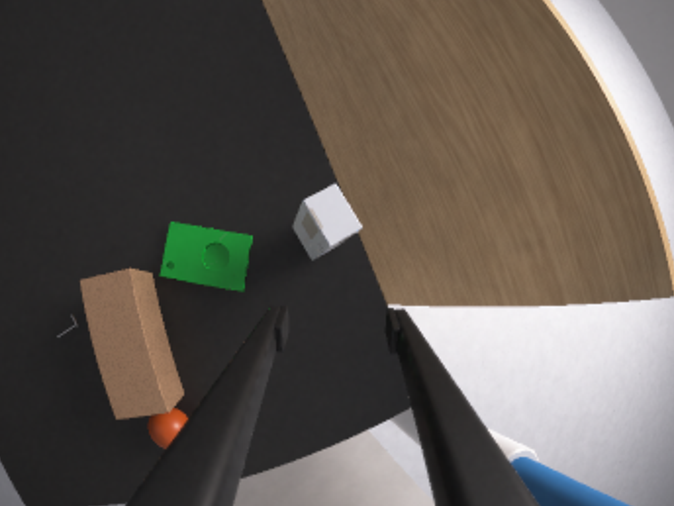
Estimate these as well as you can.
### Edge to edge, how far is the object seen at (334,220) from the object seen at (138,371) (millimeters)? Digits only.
151

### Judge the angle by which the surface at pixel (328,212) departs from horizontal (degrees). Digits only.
0

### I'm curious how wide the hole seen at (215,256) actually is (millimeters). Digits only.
27

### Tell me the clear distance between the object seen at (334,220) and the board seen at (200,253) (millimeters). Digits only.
41

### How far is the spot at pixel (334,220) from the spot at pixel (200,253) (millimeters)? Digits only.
143

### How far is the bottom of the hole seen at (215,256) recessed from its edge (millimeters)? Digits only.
7

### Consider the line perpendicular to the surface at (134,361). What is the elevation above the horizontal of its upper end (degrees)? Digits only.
90

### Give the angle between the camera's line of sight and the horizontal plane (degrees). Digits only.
76

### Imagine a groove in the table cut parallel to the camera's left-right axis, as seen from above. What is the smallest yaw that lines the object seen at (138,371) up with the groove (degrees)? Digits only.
74

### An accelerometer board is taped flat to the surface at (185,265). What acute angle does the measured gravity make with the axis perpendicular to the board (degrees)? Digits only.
1

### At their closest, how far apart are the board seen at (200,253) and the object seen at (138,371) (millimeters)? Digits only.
10

